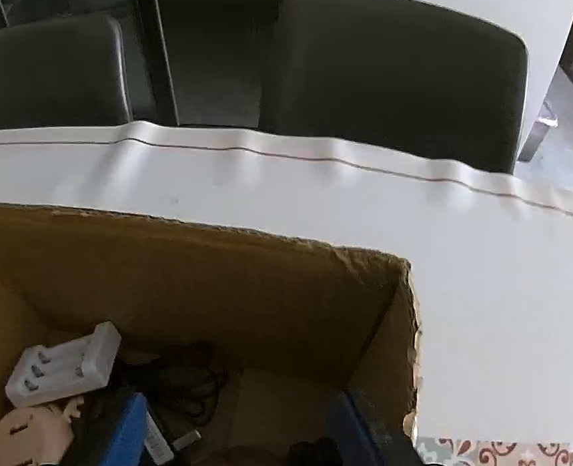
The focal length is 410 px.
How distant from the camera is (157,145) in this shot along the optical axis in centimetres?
43.5

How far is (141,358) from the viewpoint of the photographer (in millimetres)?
254

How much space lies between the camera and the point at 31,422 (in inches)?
7.66

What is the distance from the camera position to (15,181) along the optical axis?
1.329 ft

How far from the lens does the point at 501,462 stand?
0.236 metres

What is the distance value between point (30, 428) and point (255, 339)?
151 millimetres

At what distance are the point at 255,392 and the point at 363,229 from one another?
18.0cm

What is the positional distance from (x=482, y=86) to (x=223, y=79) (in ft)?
5.210

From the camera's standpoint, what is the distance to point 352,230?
1.200 ft

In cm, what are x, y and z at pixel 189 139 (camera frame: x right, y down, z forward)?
(-10.5, -10.5, 44.0)

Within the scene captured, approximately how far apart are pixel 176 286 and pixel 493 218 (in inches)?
13.16

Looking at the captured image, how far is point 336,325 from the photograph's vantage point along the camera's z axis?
190 millimetres

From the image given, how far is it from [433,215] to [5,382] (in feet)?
1.283

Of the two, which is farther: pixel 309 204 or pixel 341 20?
pixel 341 20

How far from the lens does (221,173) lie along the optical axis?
407mm

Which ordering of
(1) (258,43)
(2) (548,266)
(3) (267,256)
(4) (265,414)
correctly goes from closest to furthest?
(3) (267,256)
(4) (265,414)
(2) (548,266)
(1) (258,43)

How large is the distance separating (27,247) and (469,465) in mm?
312

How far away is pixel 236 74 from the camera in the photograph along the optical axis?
1.936 m

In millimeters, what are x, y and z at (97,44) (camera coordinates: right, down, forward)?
(-233, -253, 453)

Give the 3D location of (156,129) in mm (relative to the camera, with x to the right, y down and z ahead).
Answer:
(-147, -124, 453)

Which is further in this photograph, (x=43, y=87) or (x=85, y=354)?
(x=43, y=87)

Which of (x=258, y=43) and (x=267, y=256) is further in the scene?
(x=258, y=43)

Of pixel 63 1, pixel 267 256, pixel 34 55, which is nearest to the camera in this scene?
pixel 267 256
